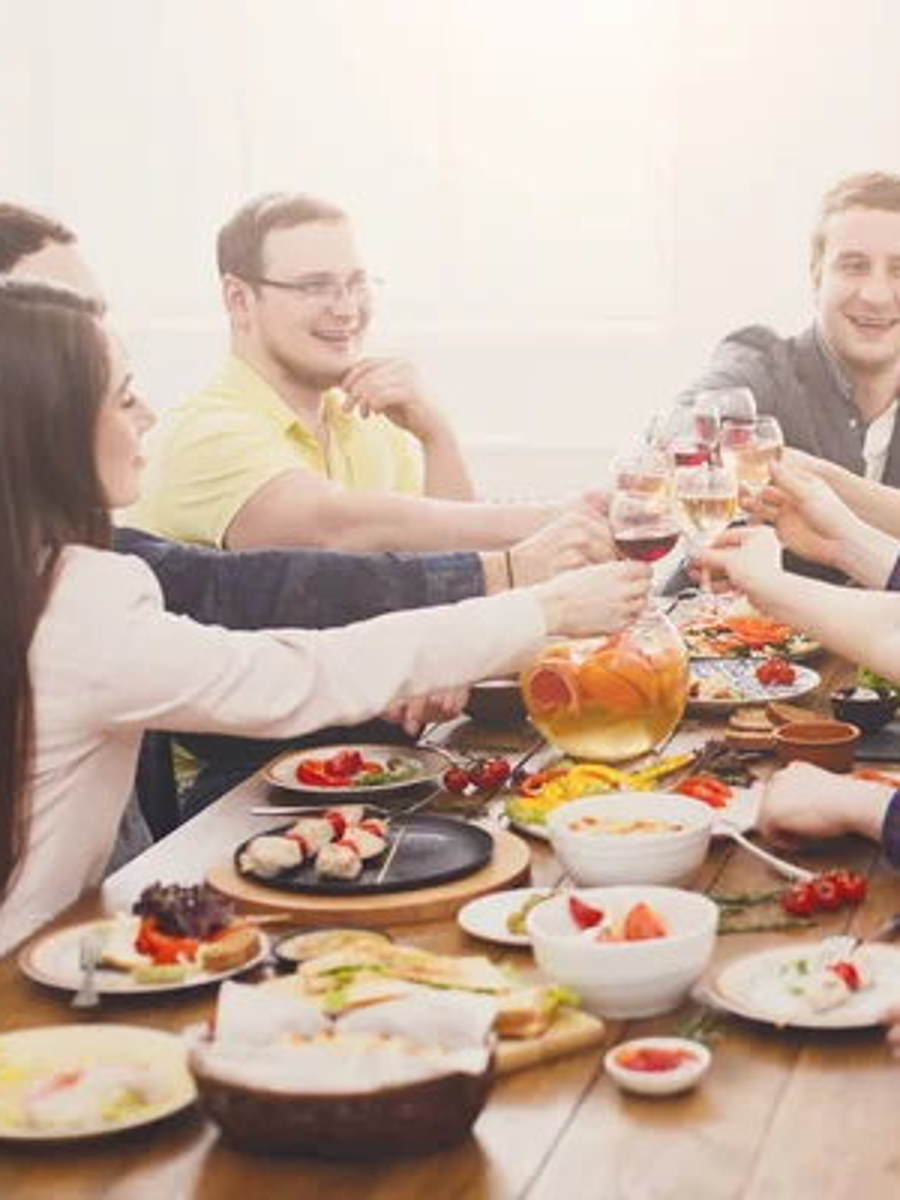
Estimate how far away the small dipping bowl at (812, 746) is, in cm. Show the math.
Edges: (775, 737), (856, 750)
Real size ≈ 8.9 cm
Size in pixels = √((856 - 775)² + (750 - 737)²) = 82 px
Focal length ≈ 2190 px
Depth = focal length · real size / size in pixels = 2190 · 8.9 / 82 = 237.7 cm
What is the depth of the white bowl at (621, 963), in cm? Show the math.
Edges: (525, 926), (719, 926)
Real size ≈ 14.6 cm
Size in pixels = 719 - 525 = 194 px
Depth = focal length · real size / size in pixels = 2190 · 14.6 / 194 = 164.8 cm
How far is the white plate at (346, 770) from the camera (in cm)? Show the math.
Edges: (265, 771), (445, 770)
Real size ≈ 19.9 cm
Size in pixels = √((445 - 265)² + (771 - 770)²) = 180 px
Depth = focal length · real size / size in pixels = 2190 · 19.9 / 180 = 242.1 cm
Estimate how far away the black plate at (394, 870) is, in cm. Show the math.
Edges: (242, 877), (493, 837)
Real size ≈ 23.4 cm
Size in pixels = √((493 - 242)² + (877 - 837)²) = 254 px
Depth = focal length · real size / size in pixels = 2190 · 23.4 / 254 = 201.8 cm
